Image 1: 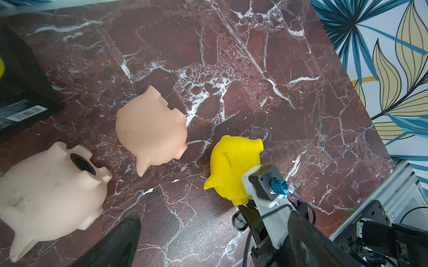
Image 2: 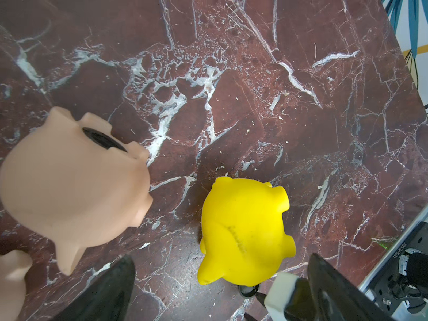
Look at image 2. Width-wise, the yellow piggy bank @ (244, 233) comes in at 9.7 cm.
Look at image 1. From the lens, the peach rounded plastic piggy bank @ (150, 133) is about 21.9 cm away.
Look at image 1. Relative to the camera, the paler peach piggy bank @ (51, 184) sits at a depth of 18.2 cm.
